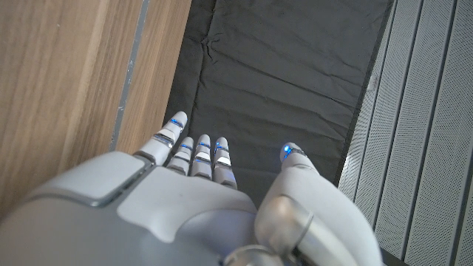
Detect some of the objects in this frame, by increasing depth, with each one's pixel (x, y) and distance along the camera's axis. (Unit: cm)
brown wooden panel: [165, 24]; 33.6 cm
black fabric sheet: [261, 76]; 67.8 cm
perforated grey metal panel: [406, 159]; 115.1 cm
perforated grey metal panel: [392, 82]; 133.2 cm
perforated grey metal panel: [350, 173]; 150.3 cm

